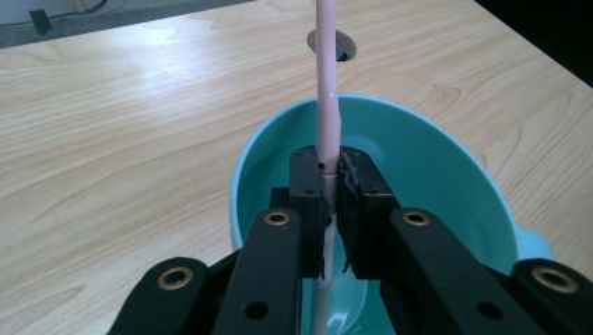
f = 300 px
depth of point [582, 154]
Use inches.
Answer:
That's 11.2in.
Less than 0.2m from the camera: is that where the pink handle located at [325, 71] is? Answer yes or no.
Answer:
Yes
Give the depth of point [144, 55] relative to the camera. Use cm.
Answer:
Its depth is about 23.9cm.
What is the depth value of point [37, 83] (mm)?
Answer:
It's roughly 206mm from the lens.
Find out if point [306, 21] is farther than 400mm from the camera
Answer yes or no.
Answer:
No
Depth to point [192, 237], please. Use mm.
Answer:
I'd estimate 171mm.
